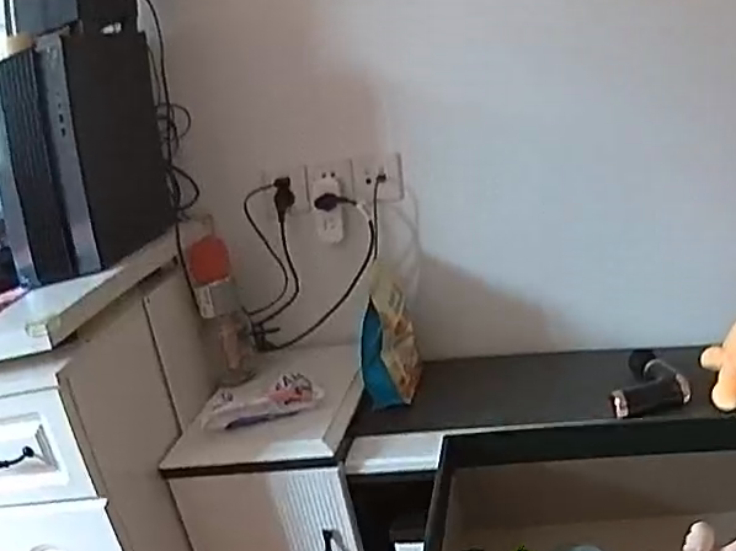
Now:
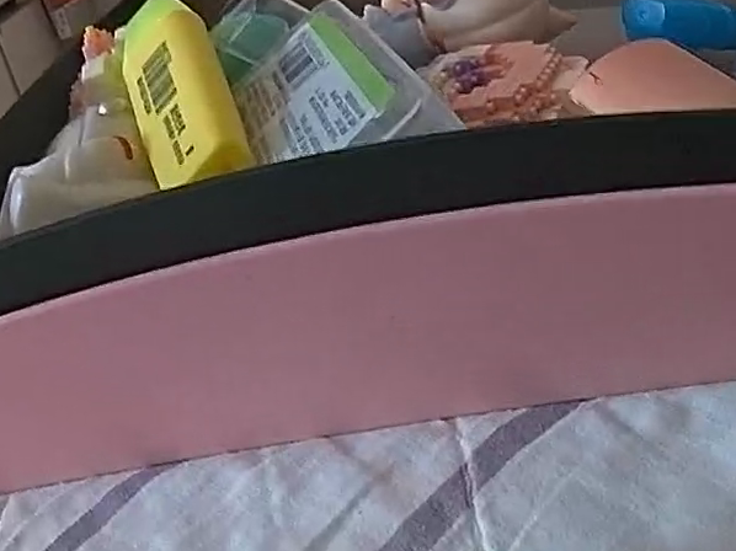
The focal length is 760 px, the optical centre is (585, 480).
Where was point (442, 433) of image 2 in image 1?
out of view
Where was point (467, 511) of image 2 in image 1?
out of view
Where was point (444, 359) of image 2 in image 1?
out of view
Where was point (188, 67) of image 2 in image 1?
out of view
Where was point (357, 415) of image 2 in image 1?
out of view
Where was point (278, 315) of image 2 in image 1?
out of view
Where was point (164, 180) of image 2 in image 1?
out of view
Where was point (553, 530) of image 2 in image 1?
out of view
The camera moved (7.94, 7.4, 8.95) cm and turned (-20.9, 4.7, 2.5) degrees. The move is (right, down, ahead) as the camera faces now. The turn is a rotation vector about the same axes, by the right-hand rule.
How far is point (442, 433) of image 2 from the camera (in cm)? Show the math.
Same point in image 1: out of view, so can't triangulate
Depth ≈ 14.2 cm
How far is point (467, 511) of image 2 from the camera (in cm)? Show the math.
Same point in image 1: out of view, so can't triangulate
Depth ≈ 13.1 cm
